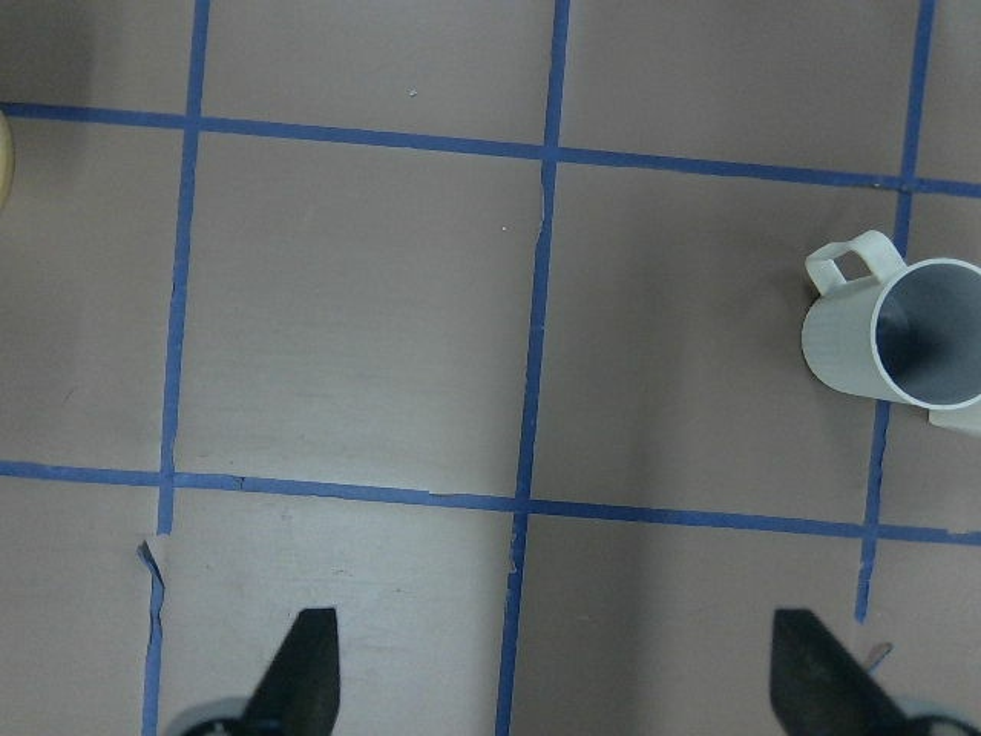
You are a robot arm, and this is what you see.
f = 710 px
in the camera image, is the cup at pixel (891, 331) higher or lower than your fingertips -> Higher
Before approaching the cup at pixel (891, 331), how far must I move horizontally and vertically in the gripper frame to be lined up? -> Right: 26 centimetres, then up: 5 centimetres
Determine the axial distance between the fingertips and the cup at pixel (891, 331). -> 33 centimetres
